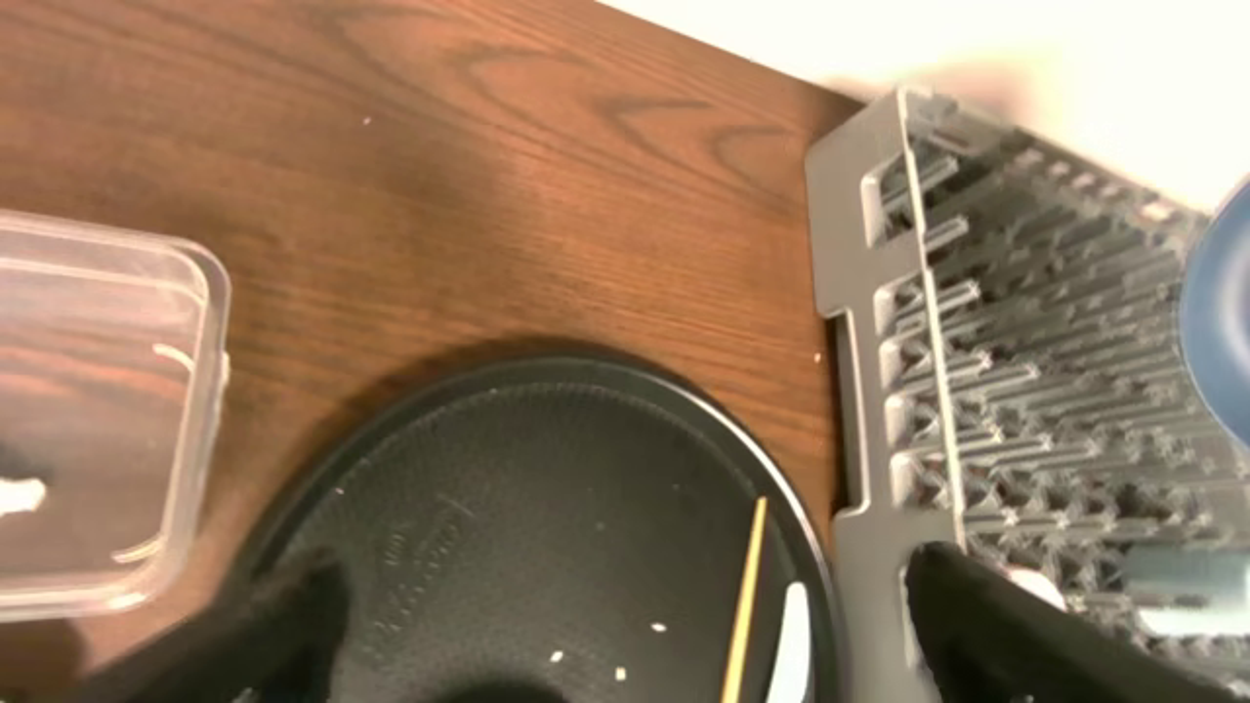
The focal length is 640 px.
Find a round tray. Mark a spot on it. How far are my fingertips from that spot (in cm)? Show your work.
Where the fingertips would meet: pixel (623, 577), depth ~ 9.5 cm
Round tray: pixel (528, 510), depth ~ 36.2 cm
Forward = object depth - fingertip depth = 36.2 - 9.5 = 26.7 cm
Right of the fingertips ~ -5.7 cm
Down from the fingertips ~ 5.7 cm
Straight-line distance = sqrt(forward**2 + right**2 + down**2) = sqrt(26.7**2 + (-5.7)**2 + 5.7**2) = 27.9 cm
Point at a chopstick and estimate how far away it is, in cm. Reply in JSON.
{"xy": [735, 664], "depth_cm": 38.8}
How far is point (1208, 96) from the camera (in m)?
0.610
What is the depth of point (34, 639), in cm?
26.2
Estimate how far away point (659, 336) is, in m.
0.437
